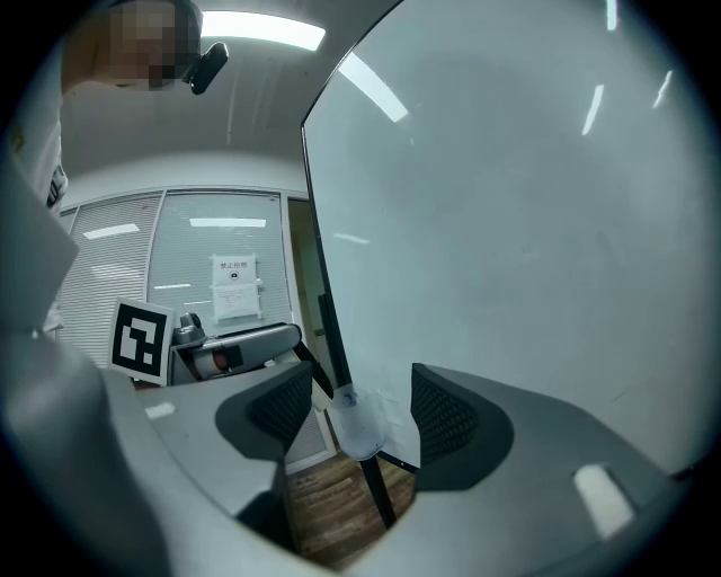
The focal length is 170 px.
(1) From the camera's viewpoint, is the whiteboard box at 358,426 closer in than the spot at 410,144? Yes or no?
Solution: no
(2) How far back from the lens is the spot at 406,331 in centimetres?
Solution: approximately 19.3 cm
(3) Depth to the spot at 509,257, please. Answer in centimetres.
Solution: approximately 10.8 cm
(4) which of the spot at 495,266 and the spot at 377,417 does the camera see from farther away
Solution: the spot at 377,417
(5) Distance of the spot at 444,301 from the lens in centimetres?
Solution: approximately 15.5 cm
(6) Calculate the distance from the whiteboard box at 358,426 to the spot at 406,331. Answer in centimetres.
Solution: approximately 14.7 cm
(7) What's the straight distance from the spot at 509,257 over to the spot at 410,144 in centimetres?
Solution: approximately 16.3 cm
